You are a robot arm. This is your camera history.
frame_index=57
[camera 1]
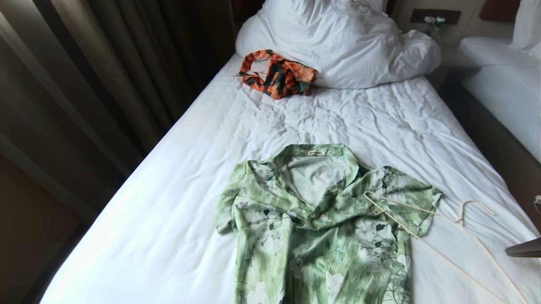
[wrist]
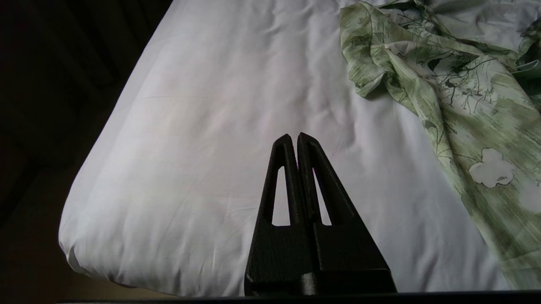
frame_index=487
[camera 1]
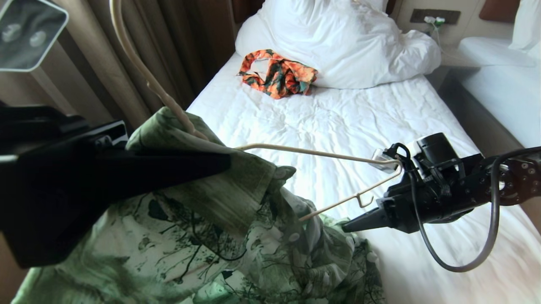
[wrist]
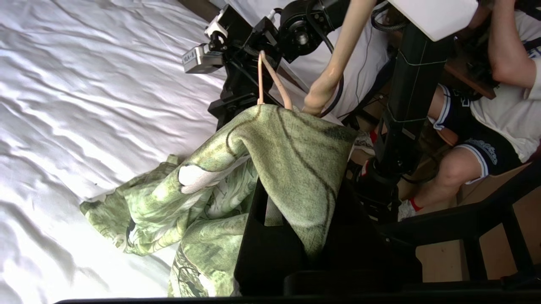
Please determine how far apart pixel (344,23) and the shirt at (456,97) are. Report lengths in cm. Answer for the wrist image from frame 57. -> ~23.0 centimetres.
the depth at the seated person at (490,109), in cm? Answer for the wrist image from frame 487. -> ~108.8 centimetres.
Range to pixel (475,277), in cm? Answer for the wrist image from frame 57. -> ~25.4 centimetres.
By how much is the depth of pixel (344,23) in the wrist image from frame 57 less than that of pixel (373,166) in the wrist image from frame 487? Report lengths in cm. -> 9.3 centimetres.
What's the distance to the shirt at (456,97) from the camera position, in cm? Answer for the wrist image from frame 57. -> ~38.3 centimetres.
